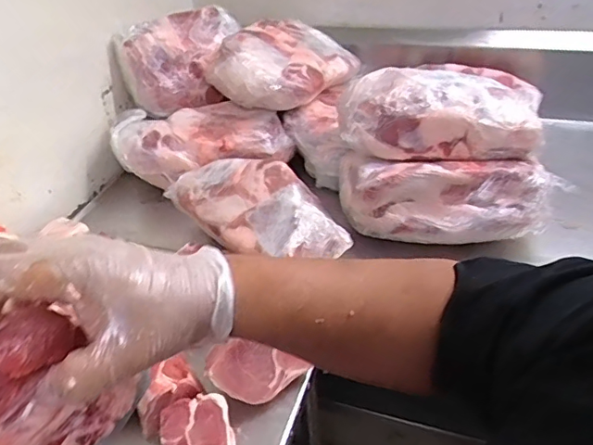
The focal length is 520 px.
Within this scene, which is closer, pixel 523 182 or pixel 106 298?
pixel 106 298

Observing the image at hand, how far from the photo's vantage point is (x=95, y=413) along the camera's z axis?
335mm

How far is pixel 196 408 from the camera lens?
2.289ft

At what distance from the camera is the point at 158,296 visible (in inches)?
11.95

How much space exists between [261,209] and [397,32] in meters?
0.822

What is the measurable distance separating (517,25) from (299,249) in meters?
0.990

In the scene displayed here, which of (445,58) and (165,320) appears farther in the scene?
(445,58)

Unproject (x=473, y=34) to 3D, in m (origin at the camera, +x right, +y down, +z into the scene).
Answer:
(0.463, -0.492, 1.375)

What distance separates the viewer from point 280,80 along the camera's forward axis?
1.116 metres

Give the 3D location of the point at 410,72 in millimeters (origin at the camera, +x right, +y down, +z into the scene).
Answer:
(206, -272, 952)

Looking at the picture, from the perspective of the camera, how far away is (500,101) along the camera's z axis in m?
0.941

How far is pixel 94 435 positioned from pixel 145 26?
3.394 ft

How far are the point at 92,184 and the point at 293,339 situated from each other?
942mm

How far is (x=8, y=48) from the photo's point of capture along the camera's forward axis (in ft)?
3.096

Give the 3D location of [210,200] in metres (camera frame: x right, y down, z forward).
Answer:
(-0.157, -0.040, 0.961)

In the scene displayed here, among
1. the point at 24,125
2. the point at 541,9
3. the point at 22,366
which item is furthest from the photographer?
the point at 541,9

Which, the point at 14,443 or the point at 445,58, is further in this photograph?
the point at 445,58

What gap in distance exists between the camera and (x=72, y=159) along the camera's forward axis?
1118 millimetres

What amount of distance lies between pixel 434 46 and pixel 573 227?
612 millimetres

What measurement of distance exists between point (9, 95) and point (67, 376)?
0.854 m

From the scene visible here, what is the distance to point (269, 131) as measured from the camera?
3.806 feet

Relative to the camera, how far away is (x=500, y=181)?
0.912m

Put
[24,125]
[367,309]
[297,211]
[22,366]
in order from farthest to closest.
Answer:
[24,125] → [297,211] → [367,309] → [22,366]
